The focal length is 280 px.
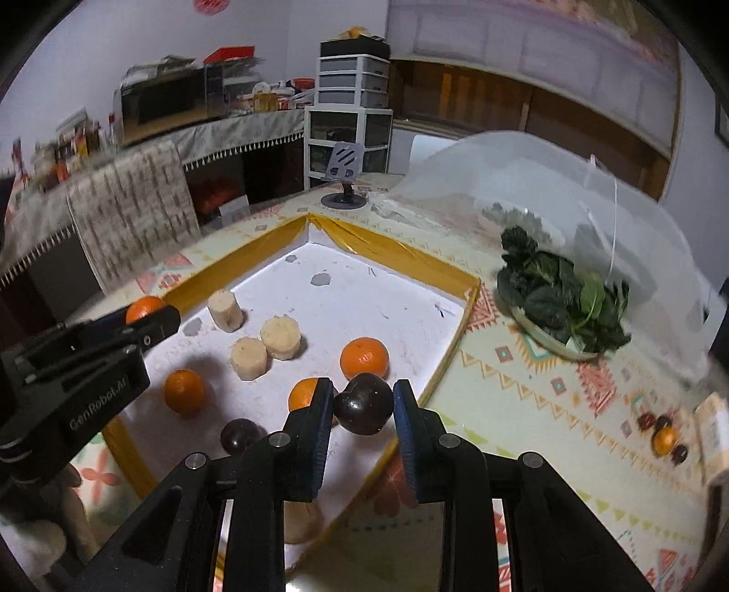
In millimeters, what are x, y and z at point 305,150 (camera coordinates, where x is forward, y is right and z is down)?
(1369, -313, -932)

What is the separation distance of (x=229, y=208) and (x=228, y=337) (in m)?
1.299

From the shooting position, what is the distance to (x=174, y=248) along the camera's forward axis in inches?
30.21

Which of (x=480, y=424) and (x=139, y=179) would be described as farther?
(x=139, y=179)

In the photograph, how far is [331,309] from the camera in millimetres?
273

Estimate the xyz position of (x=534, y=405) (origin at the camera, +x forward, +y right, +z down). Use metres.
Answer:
(0.209, 0.158, 0.082)

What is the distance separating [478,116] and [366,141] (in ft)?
2.072

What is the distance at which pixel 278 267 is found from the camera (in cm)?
31.8

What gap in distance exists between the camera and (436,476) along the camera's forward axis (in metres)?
0.067

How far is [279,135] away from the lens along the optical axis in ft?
3.982

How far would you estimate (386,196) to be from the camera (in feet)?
1.475

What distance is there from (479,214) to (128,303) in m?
0.550

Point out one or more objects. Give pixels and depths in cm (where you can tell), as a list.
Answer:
- clear dome cover (547, 182)
- patterned worktop (524, 387): 22.2 cm
- dark glossy plum (365, 403): 11.4 cm

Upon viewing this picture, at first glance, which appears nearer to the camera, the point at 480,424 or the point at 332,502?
the point at 332,502

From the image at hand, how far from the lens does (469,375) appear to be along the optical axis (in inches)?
9.09

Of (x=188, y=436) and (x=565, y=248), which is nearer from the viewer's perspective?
(x=188, y=436)

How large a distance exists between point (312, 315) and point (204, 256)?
20.0cm

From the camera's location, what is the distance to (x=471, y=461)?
0.066 metres
